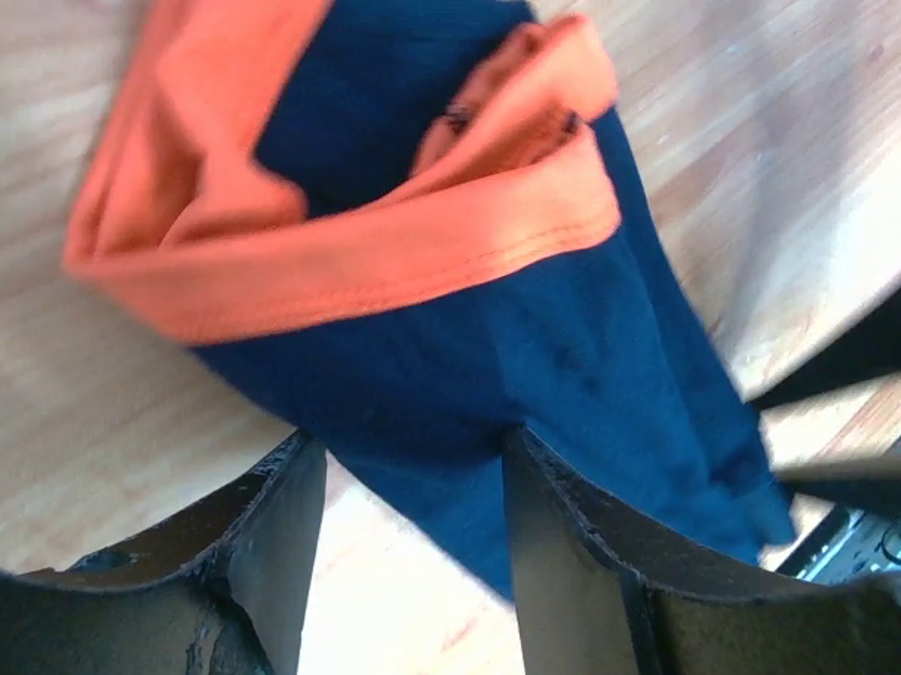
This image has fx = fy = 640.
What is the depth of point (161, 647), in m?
0.052
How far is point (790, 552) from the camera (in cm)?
36.7
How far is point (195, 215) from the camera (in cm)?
10.9
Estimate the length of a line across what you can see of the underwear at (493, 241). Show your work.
Real size ≈ 10.6 cm
Endpoints: (334, 456), (614, 81)
Apparent size = sqrt((614 - 334)^2 + (456 - 81)^2) = 468 px
